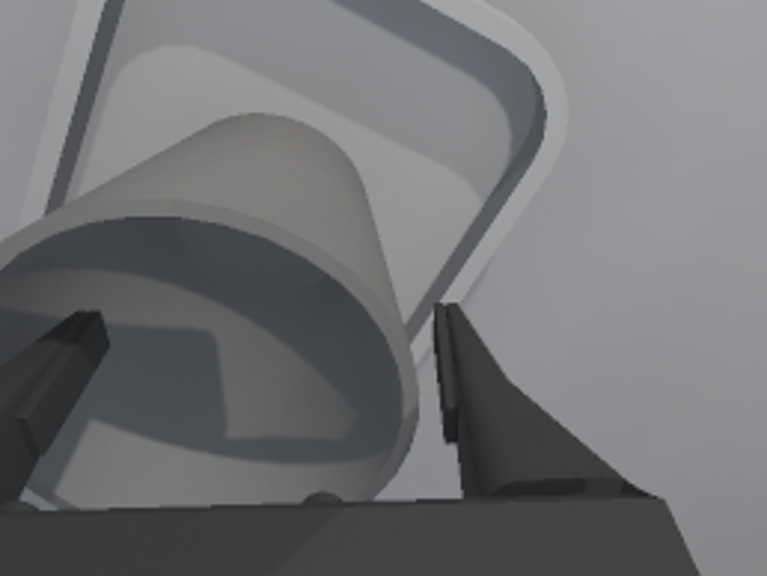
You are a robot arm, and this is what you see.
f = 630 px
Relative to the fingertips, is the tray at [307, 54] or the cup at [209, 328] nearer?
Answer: Out of the tray at [307, 54] and the cup at [209, 328], the TCP is closer to the cup.
